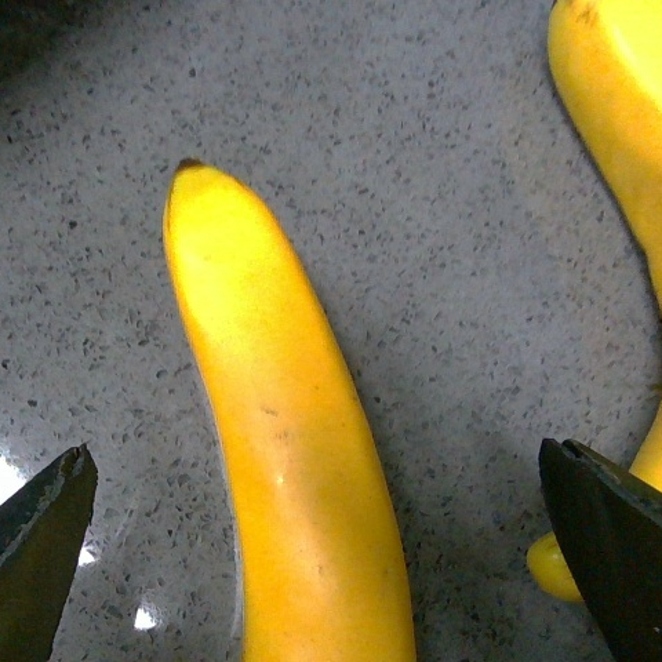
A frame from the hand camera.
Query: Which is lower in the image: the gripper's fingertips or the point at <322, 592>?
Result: The point at <322, 592>.
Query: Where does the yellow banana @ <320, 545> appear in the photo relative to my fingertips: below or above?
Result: Below.
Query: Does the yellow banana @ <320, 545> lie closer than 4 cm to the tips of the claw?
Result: Yep.
